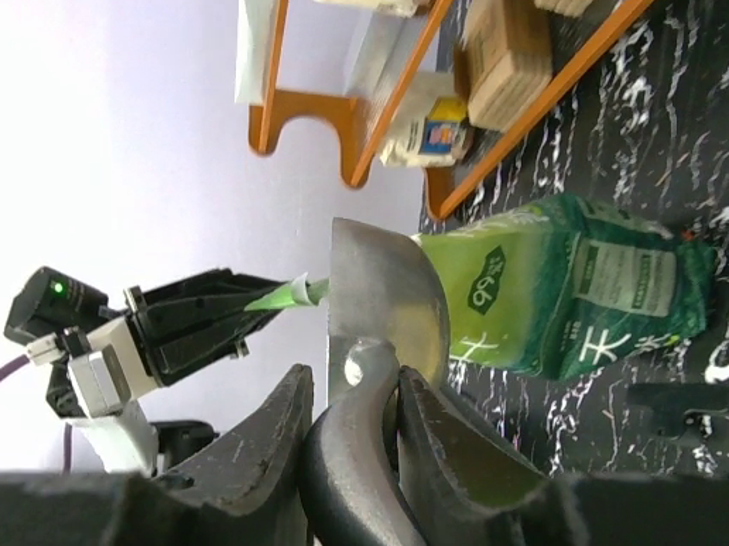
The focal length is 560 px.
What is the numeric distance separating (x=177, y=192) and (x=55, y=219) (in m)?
0.20

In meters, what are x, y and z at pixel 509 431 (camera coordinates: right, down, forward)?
(0.173, 0.189, 0.651)

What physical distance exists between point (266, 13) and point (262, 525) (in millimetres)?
607

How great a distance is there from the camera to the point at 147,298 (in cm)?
42.1

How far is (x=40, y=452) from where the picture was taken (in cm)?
95.8

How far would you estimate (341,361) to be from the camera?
153 mm

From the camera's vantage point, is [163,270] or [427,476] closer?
[427,476]

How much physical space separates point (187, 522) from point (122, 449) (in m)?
0.65

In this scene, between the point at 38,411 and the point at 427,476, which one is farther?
the point at 38,411

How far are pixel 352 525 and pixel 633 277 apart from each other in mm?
347

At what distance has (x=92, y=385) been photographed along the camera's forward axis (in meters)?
0.36

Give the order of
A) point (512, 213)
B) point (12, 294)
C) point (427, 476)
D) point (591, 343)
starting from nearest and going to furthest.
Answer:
point (427, 476), point (512, 213), point (591, 343), point (12, 294)

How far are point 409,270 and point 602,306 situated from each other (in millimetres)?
256

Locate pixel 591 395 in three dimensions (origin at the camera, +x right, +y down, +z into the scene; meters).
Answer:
(0.211, 0.114, 0.507)

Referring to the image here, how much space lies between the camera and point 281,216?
98.9 cm

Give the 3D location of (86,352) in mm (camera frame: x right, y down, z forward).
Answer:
(-187, 53, 369)

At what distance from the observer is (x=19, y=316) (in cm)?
42.2

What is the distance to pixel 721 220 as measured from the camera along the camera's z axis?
1.255 ft

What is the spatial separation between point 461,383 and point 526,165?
1.056 feet

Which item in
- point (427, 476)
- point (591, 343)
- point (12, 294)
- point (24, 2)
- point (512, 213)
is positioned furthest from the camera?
point (12, 294)

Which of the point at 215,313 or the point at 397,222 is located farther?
the point at 397,222

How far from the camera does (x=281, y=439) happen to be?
8.9 centimetres

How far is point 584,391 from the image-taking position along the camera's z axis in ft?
1.70
